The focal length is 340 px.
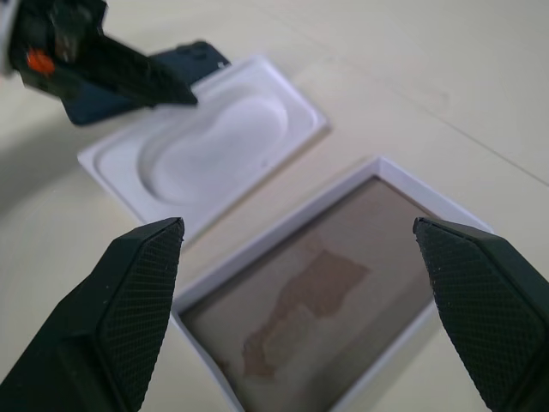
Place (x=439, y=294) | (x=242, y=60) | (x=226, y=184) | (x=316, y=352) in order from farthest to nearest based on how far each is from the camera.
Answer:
(x=242, y=60)
(x=226, y=184)
(x=316, y=352)
(x=439, y=294)

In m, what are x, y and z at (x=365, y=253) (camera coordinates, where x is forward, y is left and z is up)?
(0.200, -0.057, -0.028)

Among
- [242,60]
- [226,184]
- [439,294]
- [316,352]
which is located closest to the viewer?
[439,294]

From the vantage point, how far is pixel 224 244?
21.0 cm

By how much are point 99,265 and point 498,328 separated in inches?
3.22

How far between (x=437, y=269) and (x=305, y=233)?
0.125 meters

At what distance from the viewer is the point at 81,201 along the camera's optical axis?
0.781ft

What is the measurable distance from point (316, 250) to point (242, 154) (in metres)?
0.099

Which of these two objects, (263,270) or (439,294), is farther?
(263,270)

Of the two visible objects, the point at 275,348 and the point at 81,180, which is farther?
the point at 81,180

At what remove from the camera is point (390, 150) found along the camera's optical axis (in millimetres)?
249

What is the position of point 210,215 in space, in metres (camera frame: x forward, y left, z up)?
(0.225, 0.040, -0.006)

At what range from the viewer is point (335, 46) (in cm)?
35.2

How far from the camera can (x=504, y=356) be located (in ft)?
0.211

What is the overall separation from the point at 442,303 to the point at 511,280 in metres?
0.025

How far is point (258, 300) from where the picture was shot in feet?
0.610

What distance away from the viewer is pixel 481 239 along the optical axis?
0.075m

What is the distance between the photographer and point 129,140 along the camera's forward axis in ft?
0.899

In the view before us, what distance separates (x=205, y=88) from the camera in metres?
0.311

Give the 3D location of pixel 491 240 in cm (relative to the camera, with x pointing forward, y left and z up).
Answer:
(7.5, -4.9, -0.8)

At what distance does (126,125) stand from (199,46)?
12.2 centimetres

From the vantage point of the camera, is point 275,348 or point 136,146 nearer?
point 275,348

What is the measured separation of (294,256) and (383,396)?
0.085 m
